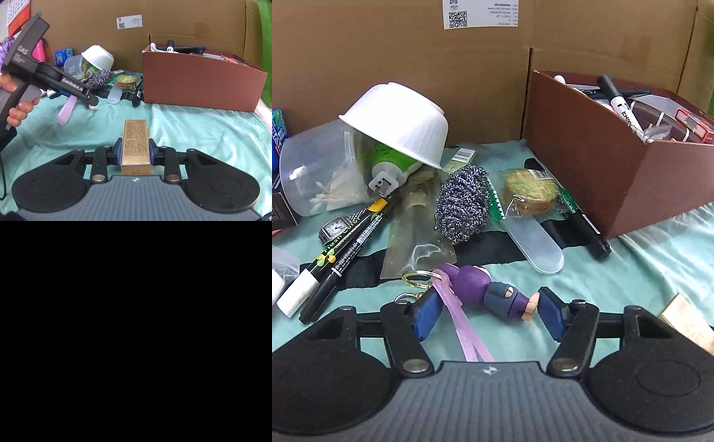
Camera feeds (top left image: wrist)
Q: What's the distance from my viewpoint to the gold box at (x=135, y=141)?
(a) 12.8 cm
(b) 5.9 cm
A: a
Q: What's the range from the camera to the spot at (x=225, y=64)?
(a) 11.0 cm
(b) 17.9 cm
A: b
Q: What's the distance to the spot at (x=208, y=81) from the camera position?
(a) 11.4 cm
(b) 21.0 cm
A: b
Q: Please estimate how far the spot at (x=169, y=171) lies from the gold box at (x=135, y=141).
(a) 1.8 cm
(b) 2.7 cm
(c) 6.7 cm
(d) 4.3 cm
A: c
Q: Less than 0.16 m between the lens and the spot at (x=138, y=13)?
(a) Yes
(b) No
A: b
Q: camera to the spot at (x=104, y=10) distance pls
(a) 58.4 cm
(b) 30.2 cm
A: b
